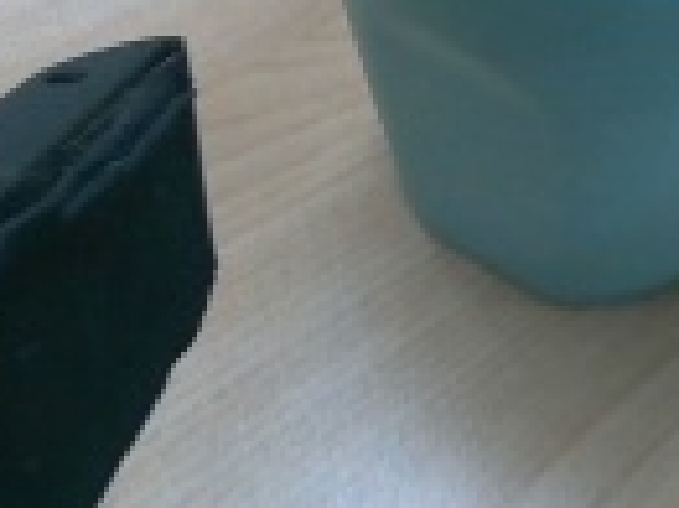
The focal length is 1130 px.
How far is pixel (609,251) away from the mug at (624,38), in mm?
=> About 64 millimeters, straight-line.
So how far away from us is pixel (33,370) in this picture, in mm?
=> 80 millimeters, roughly.
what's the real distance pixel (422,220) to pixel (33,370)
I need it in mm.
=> Best guess: 143 millimeters.
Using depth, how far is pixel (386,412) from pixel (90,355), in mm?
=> Looks like 125 millimeters.
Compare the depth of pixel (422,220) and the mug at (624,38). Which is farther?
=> My answer is pixel (422,220).
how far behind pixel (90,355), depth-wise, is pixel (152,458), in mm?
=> Estimated 122 millimeters.
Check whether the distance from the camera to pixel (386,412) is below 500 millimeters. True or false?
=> true
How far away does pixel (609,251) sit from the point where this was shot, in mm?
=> Roughly 188 millimeters.
